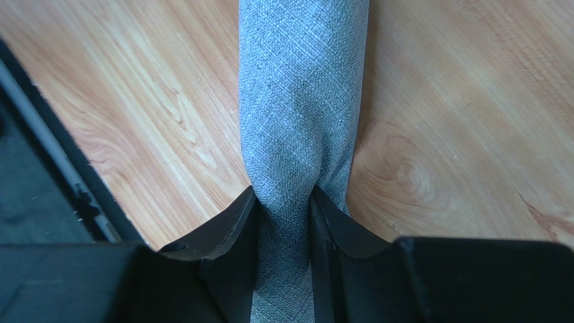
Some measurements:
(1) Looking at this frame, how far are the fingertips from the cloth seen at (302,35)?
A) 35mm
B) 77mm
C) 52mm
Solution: B
